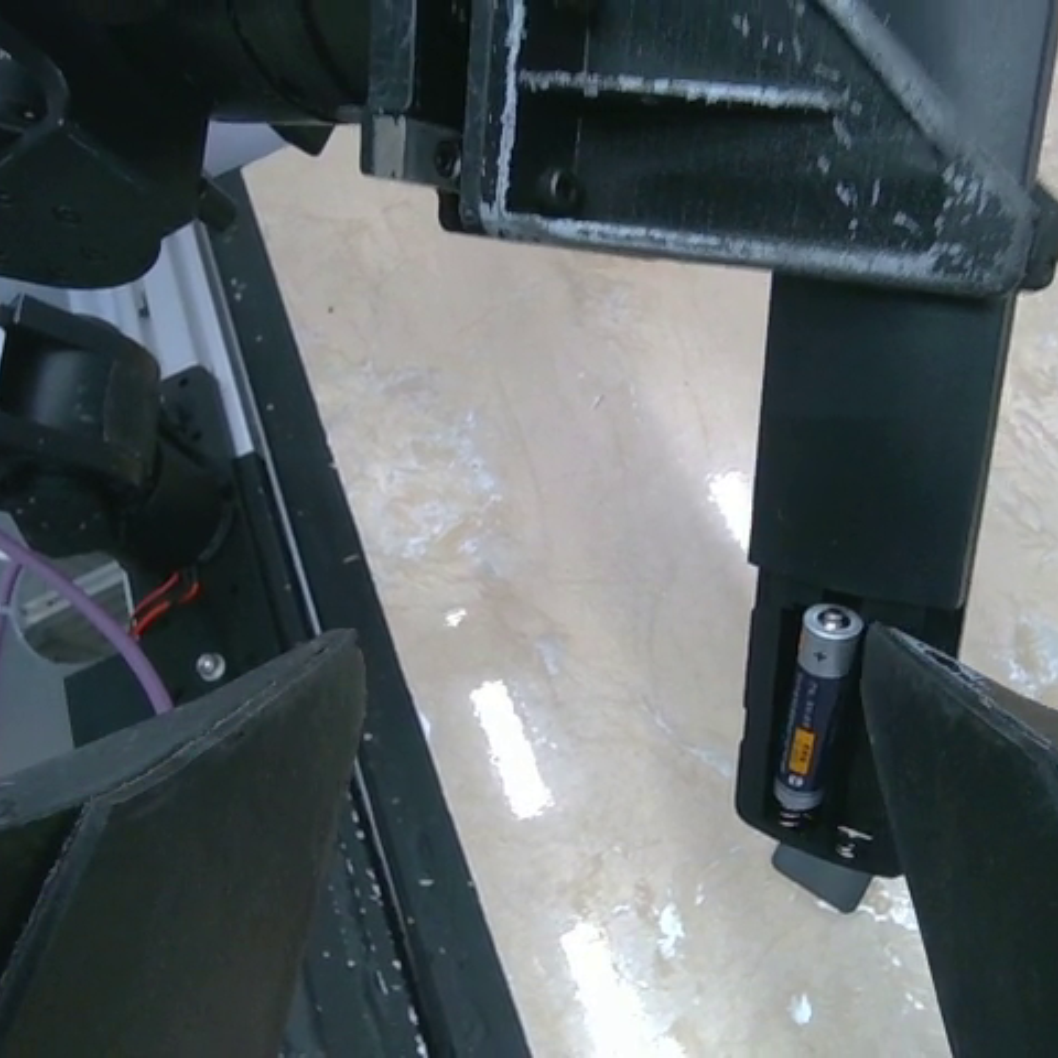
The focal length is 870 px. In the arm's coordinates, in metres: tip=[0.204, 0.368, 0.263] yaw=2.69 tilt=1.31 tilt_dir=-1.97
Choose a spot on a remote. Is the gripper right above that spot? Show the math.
Remote: at (878, 441)
Where the gripper would land: (713, 823)
Gap right in the picture ≈ 0.046 m
Gap up in the picture ≈ 0.026 m
Picture right, in the arm's axes = (cos(yaw), sin(yaw)) = (cos(2.69), sin(2.69)) = (-0.900, 0.436)
Picture up, in the arm's axes = (-sin(yaw), cos(yaw)) = (-0.436, -0.900)
Move = gap right × picture right + gap up × picture up = 0.046 × (-0.900, 0.436) + 0.026 × (-0.436, -0.900) = (-0.053, -0.003) m
Goal = tip + move = (0.204, 0.368) + (-0.053, -0.003) = (0.151, 0.365) m
Length of the move = √((-0.053)² + (-0.003)²) = 0.053 m
Lined up (within 0.02 m)? 0.053 ≥ 0.02, so no
